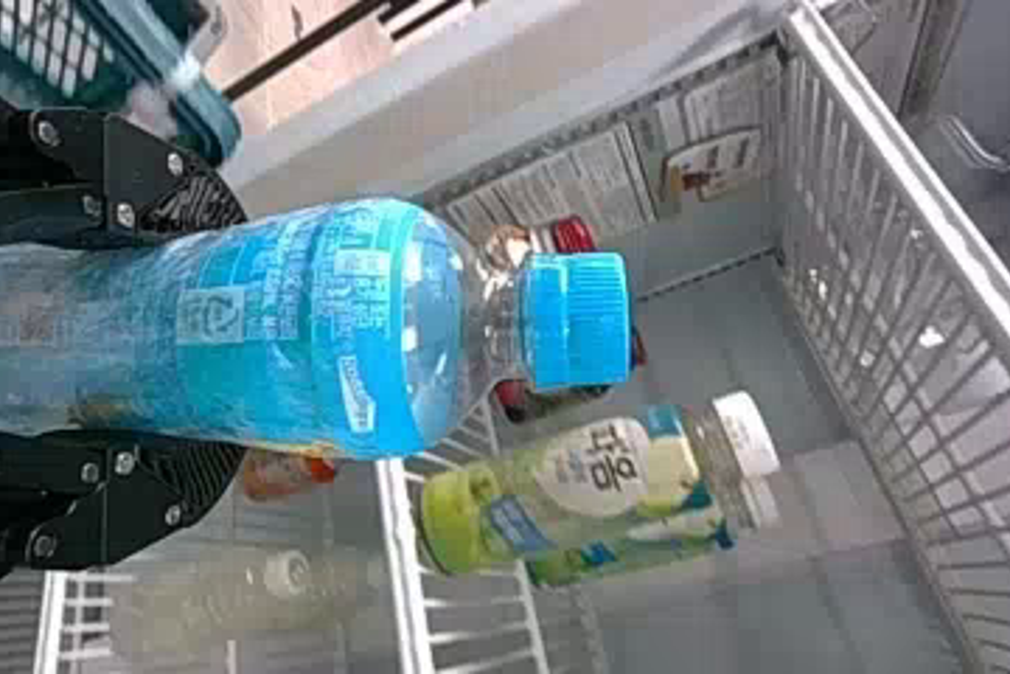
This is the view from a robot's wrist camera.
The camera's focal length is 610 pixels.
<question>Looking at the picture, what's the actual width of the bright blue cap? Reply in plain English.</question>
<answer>Approximately 24 mm.</answer>
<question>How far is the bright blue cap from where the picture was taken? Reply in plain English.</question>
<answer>137 mm, roughly.</answer>
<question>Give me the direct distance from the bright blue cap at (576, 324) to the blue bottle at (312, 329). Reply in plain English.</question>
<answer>roughly 58 mm</answer>
